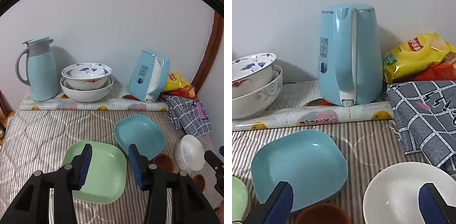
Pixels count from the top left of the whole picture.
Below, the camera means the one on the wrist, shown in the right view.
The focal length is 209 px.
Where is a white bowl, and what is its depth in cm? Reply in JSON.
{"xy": [396, 205], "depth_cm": 25.1}
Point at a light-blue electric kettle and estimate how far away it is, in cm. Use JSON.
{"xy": [348, 56], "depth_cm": 31.1}
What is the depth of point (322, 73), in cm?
40.9
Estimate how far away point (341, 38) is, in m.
0.300
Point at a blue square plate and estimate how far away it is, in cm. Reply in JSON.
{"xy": [299, 166], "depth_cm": 32.2}
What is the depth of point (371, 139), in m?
0.371
